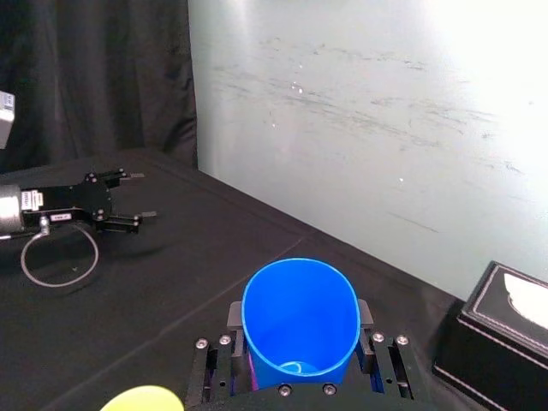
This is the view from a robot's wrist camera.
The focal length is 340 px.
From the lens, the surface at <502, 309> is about 33.8 cm away.
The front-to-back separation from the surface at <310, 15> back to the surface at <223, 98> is 29.3 cm.
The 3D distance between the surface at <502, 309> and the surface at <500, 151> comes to 39.0 cm.
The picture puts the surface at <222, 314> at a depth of 42.7 cm.
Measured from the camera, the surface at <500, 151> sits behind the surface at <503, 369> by 29.4 cm.
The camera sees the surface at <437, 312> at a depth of 45.9 cm.
